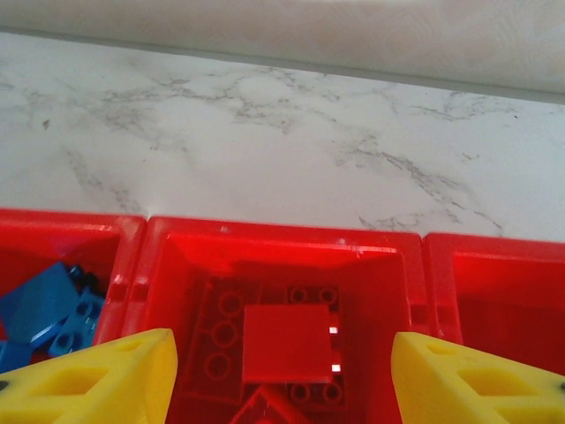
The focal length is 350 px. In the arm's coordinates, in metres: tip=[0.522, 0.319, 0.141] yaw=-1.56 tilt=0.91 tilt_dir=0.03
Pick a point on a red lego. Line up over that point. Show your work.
Red lego: pixel (287, 348)
Going straight down, the gripper lands at: (288, 365)
Error right in the image: about 0.000 m
Error up in the image: about 0.007 m
Image right, in the arm's axes = (cos(yaw), sin(yaw)) = (cos(-1.56), sin(-1.56)) = (0.011, -1.000)
Image up, in the arm's axes = (-sin(yaw), cos(yaw)) = (1.000, 0.011)
Move = error right * image right + error up * image up = 0.000 * (0.011, -1.000) + 0.007 * (1.000, 0.011) = (0.007, 0.000) m
Goal = tip + move = (0.522, 0.319) + (0.007, 0.000) = (0.529, 0.319) m
Length of the move = sqrt(0.007^2 + 0.000^2) = 0.007 m
Lined up to begin with (within 0.02 m)? 0.007 < 0.02, so yes
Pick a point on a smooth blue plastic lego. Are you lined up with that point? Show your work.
Smooth blue plastic lego: pixel (75, 336)
Going straight down, the gripper lands at: (288, 365)
Error right in the image: about -0.103 m
Error up in the image: about 0.013 m
Image right, in the arm's axes = (cos(yaw), sin(yaw)) = (cos(-1.56), sin(-1.56)) = (0.011, -1.000)
Image up, in the arm's axes = (-sin(yaw), cos(yaw)) = (1.000, 0.011)
Move = error right * image right + error up * image up = -0.103 * (0.011, -1.000) + 0.013 * (1.000, 0.011) = (0.012, 0.103) m
Goal = tip + move = (0.522, 0.319) + (0.012, 0.103) = (0.534, 0.422) m
Length of the move = sqrt(0.012^2 + 0.103^2) = 0.104 m
Lined up (within 0.02 m)? 0.104 >= 0.02, so no
